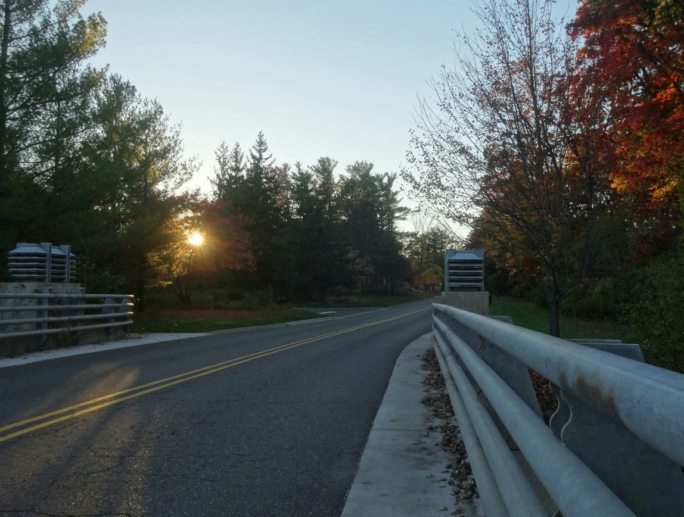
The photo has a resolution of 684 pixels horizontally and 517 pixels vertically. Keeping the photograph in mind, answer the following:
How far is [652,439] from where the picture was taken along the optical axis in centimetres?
131

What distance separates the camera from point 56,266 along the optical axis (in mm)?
15605

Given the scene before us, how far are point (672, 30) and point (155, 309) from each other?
2524cm

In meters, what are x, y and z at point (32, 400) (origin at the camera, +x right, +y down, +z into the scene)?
(-3.92, 1.80, 7.85)

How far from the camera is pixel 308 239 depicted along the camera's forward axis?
5610 centimetres

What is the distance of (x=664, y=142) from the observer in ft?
52.5

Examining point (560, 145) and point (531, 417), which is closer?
point (531, 417)

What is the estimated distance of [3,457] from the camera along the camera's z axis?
542 cm

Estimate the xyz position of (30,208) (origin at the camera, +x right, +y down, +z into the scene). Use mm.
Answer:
(-9581, -1545, 19130)

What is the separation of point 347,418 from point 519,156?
5.62m

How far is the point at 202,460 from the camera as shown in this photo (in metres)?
5.52

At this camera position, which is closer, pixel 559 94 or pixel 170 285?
pixel 559 94

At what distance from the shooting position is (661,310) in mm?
8412

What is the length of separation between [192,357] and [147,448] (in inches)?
275

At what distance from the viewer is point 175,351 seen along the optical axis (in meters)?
14.0

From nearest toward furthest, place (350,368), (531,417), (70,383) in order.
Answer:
1. (531,417)
2. (70,383)
3. (350,368)

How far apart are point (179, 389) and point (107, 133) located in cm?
1746

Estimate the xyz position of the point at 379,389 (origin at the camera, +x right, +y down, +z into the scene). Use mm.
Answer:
(576, 2026, 9636)

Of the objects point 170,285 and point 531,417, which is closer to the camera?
point 531,417

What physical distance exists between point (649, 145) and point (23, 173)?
18.6m

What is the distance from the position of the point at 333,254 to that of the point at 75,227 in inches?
1526

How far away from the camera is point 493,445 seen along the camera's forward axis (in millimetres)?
3387

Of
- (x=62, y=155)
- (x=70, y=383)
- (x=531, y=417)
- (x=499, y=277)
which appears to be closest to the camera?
(x=531, y=417)
